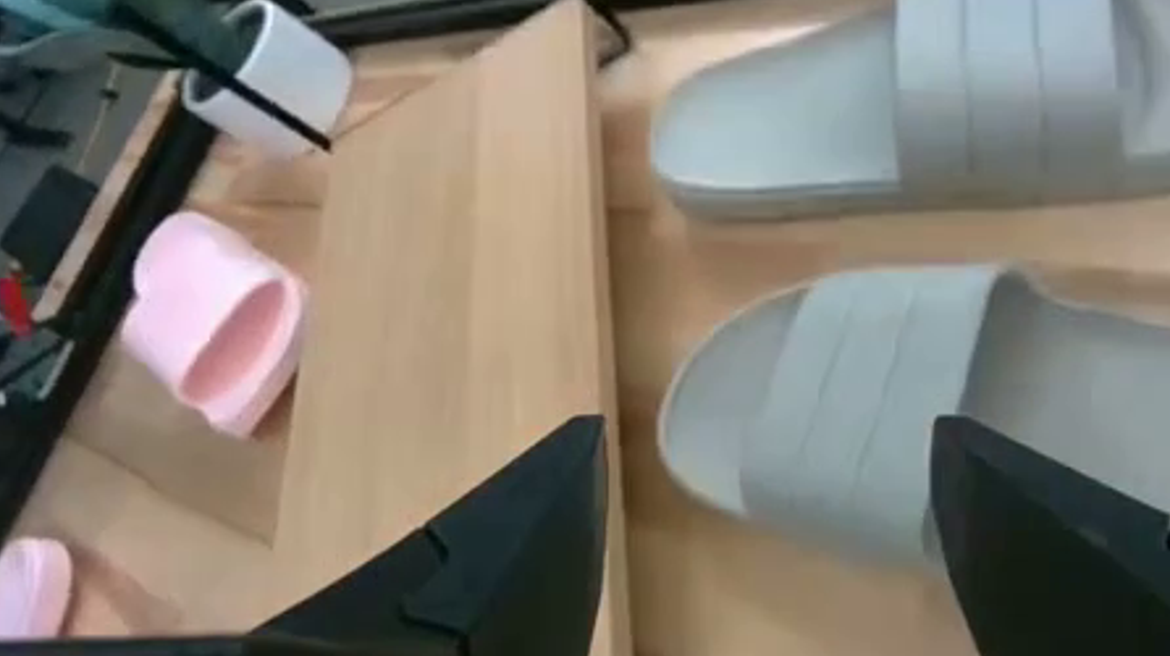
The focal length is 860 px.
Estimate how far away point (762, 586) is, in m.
0.317
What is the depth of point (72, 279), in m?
0.739
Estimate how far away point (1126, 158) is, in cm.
28.8
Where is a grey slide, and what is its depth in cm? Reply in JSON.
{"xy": [1084, 69], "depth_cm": 27.5}
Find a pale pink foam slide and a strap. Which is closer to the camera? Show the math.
Pale pink foam slide: at (216, 318), depth ≈ 51.7 cm
Strap: at (885, 331), depth ≈ 27.1 cm
Depths: 27.1 < 51.7
Closer to the camera: strap
